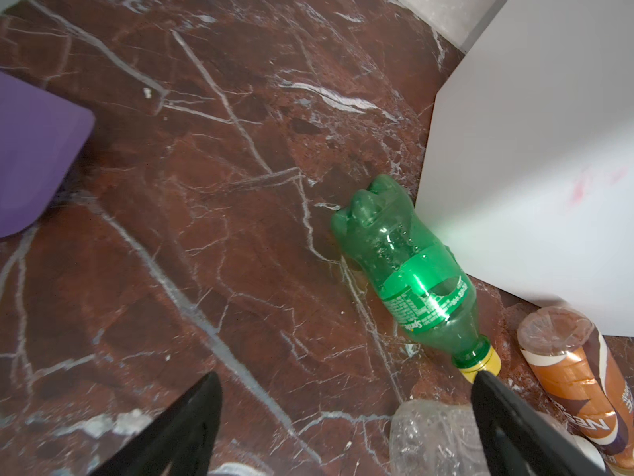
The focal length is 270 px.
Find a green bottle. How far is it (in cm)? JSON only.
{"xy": [424, 289], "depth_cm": 17.7}
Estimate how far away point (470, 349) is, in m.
0.193
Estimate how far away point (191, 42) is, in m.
0.229
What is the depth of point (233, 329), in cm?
18.3
